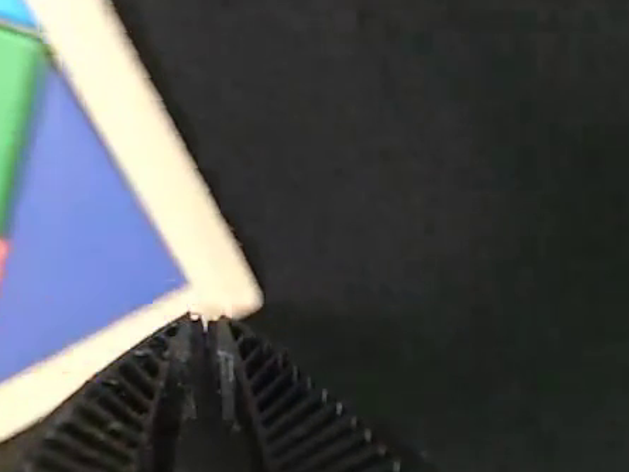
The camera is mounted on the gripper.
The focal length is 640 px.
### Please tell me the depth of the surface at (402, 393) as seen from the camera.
Roughly 5.9 in.

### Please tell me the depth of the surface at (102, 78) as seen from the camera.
Roughly 4.3 in.

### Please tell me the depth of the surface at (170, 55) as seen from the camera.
Roughly 4.6 in.

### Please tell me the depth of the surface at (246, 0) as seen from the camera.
Roughly 4.6 in.

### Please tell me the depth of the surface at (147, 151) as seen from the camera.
Roughly 4.5 in.

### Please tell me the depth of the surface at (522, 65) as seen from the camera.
Roughly 5.2 in.

